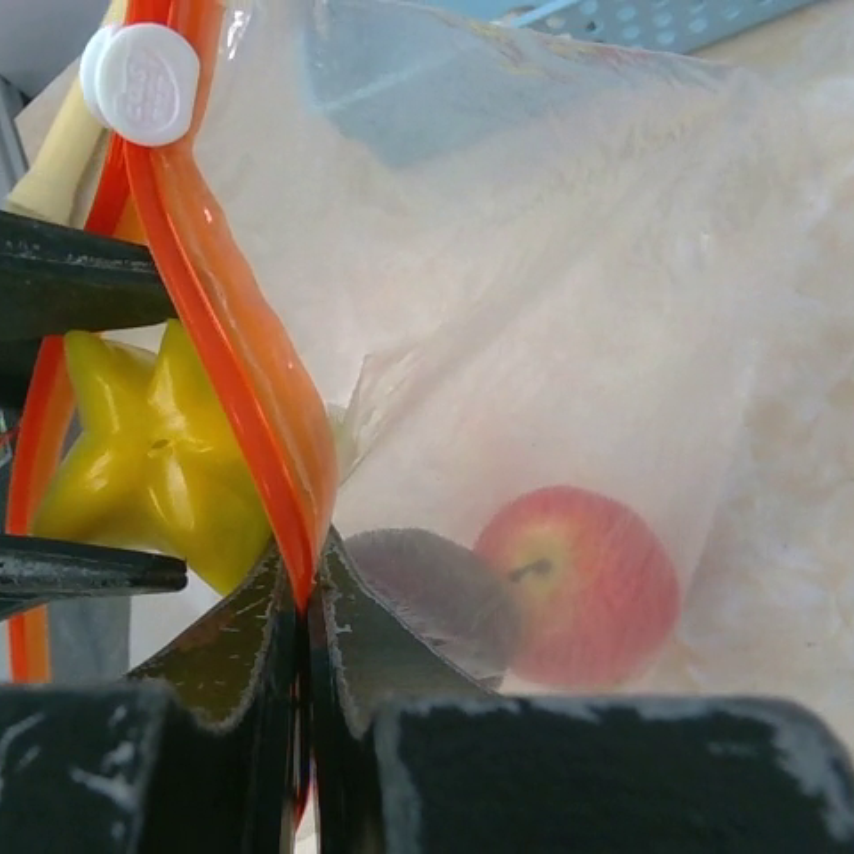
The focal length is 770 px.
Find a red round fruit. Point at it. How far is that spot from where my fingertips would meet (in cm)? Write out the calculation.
Where the fingertips would meet: at (305, 538), depth ~ 14.9 cm
Red round fruit: at (568, 543), depth ~ 36.2 cm
Ahead = object depth - fingertip depth = 36.2 - 14.9 = 21.3 cm
Right of the fingertips ~ 11.8 cm
Down from the fingertips ~ 3.2 cm
Straight-line distance = sqrt(ahead**2 + right**2 + down**2) = sqrt(21.3**2 + 11.8**2 + 3.2**2) = 24.6 cm
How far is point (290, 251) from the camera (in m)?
0.429
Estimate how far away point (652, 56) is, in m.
0.393
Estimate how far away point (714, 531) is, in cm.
35.2
